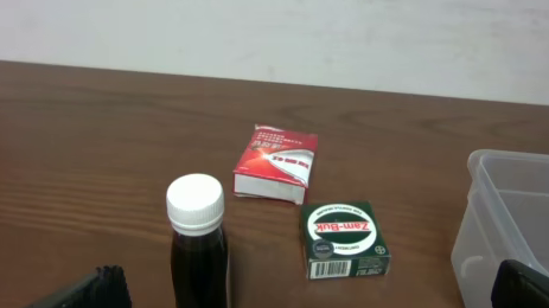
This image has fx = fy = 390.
How far back from the lens is the spot at pixel column 66, row 158 in inches? 16.7 inches
How far back from the lens is the spot at pixel column 361, row 98 in inches? 22.7 inches
How far back from the lens is the spot at pixel column 110, row 53 in inches? 24.6 inches
How far back from the lens is the spot at pixel column 210, row 119 in inches? 20.1 inches
How far back from the lens is the spot at pixel column 234, row 233 in inches? 13.2 inches
How far back from the lens is the spot at pixel column 489, row 58 in inches? 21.8 inches
Let me know whether the spot at pixel column 123, row 66 is farther from the camera than 60 inches. Nope
